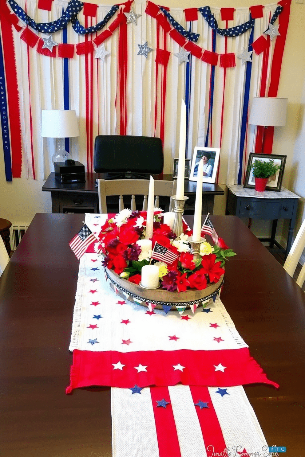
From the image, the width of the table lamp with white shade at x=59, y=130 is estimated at 0.25 m.
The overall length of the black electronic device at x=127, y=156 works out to 0.47 m.
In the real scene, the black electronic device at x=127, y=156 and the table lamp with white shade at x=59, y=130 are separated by 0.50 m, point to point.
